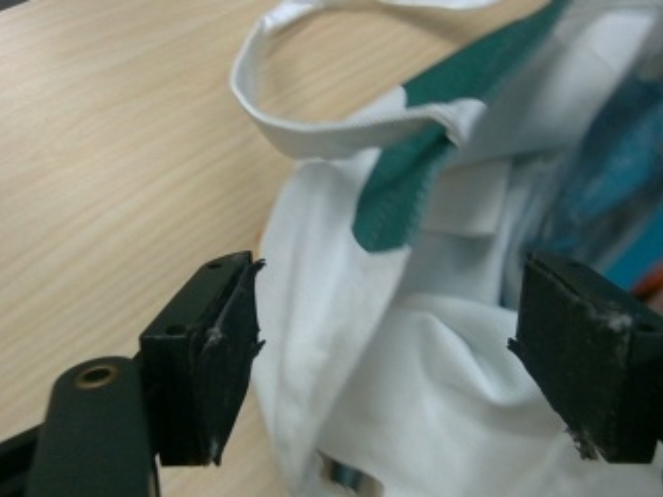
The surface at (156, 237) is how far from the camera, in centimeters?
27 cm.

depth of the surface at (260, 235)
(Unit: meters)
0.26 m.

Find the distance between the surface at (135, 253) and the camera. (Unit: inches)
10 in.

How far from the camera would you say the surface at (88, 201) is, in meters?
0.28 m.

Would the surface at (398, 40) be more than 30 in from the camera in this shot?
Nope.

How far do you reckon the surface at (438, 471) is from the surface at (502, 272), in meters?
0.10 m.

